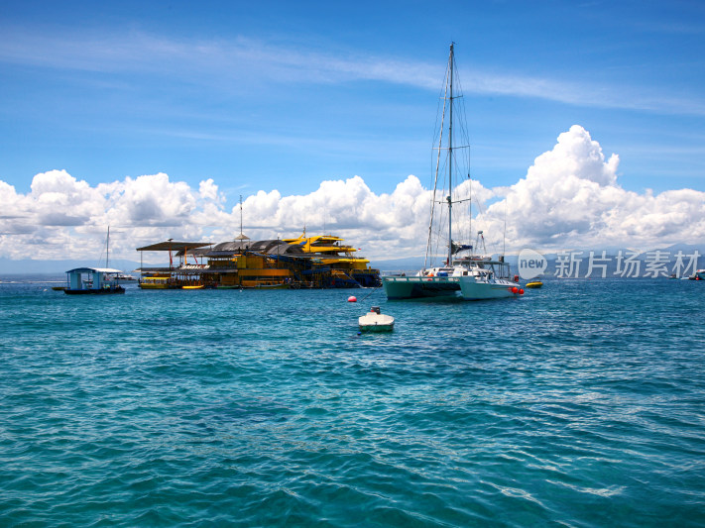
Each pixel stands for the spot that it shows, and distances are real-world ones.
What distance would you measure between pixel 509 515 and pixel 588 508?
1.34 metres

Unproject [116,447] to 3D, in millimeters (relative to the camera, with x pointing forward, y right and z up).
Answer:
(10635, -5213, -4058)

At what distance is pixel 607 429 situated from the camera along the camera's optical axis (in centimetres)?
1174

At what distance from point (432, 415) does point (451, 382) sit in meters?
3.95

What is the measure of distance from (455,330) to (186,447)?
76.2ft

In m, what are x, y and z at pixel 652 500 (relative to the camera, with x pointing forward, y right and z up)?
(8.23, 5.00, -3.95)

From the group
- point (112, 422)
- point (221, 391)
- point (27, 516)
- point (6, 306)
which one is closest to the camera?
point (27, 516)

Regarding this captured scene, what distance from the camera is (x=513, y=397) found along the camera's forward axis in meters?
14.7

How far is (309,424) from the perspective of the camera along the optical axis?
12.3 metres

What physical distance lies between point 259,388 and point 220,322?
24090mm

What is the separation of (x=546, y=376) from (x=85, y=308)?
52.3m

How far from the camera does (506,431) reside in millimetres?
11665

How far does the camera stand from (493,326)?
3386 cm

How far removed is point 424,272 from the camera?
5364 centimetres

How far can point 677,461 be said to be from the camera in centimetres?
985

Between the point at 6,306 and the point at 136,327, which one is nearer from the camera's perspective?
the point at 136,327

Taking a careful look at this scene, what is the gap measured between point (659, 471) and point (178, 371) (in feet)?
52.5

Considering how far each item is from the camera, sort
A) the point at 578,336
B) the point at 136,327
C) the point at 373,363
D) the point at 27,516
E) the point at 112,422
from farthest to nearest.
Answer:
the point at 136,327 → the point at 578,336 → the point at 373,363 → the point at 112,422 → the point at 27,516

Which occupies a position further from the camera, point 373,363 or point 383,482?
point 373,363

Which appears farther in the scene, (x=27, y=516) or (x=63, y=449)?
(x=63, y=449)

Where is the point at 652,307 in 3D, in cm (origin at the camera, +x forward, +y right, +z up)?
(5131, 3117, -456)

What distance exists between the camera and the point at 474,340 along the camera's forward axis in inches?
1065

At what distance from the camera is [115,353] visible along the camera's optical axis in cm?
2394
